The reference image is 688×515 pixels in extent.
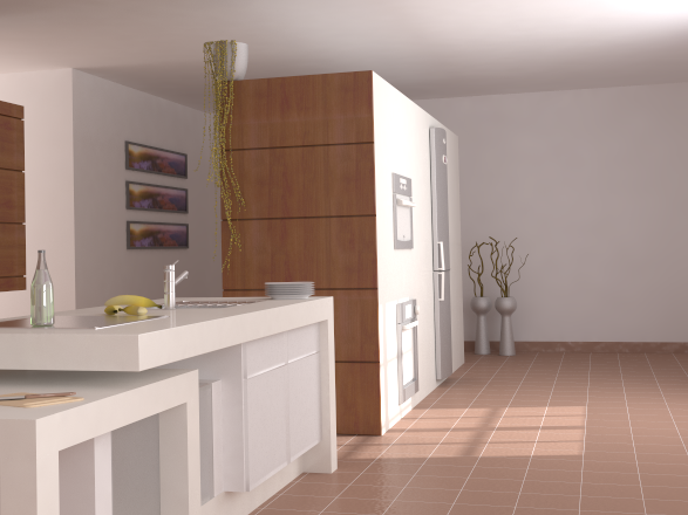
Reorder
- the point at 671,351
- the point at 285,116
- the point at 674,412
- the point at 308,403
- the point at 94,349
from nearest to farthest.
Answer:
1. the point at 94,349
2. the point at 308,403
3. the point at 285,116
4. the point at 674,412
5. the point at 671,351

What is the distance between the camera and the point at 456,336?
8824 mm

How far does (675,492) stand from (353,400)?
1.89m

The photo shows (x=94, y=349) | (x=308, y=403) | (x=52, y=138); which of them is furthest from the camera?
(x=52, y=138)

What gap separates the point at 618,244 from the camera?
32.8 feet

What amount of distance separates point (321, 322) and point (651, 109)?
615 centimetres

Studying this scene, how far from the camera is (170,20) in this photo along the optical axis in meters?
6.48

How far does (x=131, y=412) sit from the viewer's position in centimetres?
282

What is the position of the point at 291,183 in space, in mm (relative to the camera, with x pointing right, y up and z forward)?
(-297, 418, 5813)

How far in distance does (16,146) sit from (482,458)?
352cm

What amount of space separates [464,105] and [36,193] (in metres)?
4.36

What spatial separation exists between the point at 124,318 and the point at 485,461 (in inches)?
89.6

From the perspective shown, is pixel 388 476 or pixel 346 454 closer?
pixel 388 476

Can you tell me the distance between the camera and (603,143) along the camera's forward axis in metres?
10.0

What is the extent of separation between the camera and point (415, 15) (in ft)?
21.7

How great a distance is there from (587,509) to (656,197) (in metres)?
6.31

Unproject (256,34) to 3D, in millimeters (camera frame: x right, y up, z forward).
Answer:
(-598, 1521, 7003)

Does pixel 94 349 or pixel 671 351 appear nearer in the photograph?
pixel 94 349

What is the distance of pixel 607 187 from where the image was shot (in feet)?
32.8

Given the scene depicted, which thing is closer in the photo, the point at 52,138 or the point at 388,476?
the point at 388,476

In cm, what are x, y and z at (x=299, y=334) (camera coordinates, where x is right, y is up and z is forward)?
(-19, -33, 444)

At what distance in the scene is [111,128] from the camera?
28.5 feet

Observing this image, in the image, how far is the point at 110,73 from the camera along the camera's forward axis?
8295 mm
